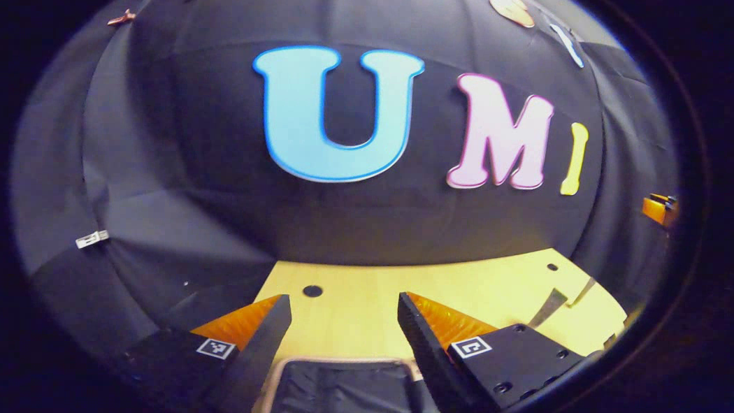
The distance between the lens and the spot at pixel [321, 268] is 65.4 cm.
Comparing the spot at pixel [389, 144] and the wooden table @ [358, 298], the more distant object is the wooden table @ [358, 298].
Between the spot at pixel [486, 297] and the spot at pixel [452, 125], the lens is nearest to the spot at pixel [452, 125].
